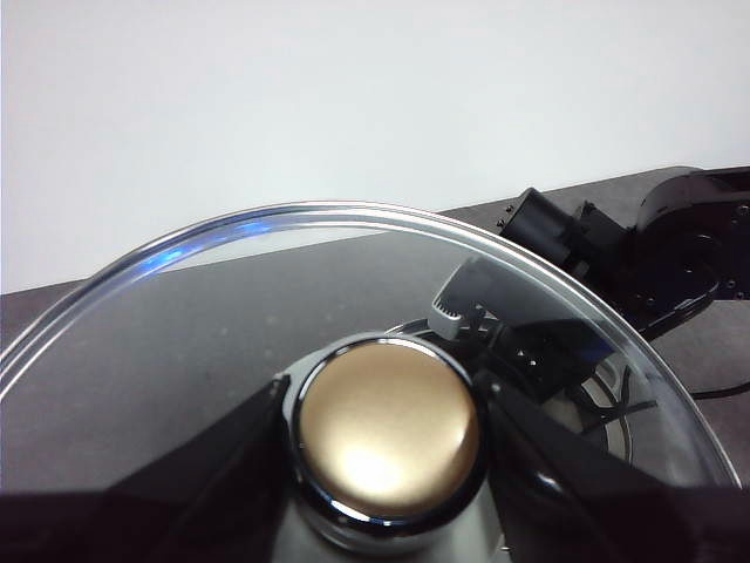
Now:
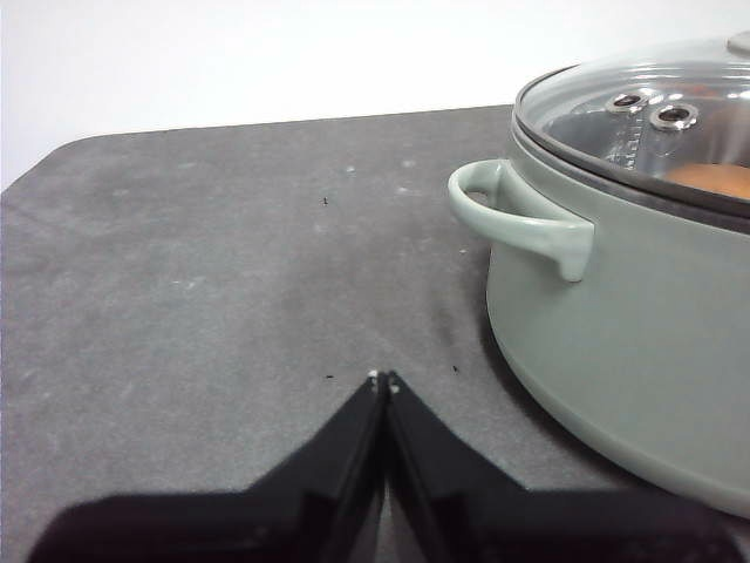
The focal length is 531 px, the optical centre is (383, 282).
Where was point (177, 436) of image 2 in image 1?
out of view
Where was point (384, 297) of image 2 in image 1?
hidden
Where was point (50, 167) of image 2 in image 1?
out of view
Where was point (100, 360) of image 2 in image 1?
out of view
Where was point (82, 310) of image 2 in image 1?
hidden
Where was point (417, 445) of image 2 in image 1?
on the gripper
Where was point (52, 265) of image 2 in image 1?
out of view
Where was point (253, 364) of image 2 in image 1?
out of view
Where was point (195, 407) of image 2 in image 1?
out of view
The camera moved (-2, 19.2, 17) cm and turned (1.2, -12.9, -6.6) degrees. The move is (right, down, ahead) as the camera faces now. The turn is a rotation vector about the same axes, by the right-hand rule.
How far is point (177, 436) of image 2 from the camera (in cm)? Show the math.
Match in image 1: out of view, so can't triangulate
Estimated depth ≈ 27.5 cm
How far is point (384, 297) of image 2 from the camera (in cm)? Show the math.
Match in image 1: hidden, so can't triangulate
Estimated depth ≈ 37.1 cm
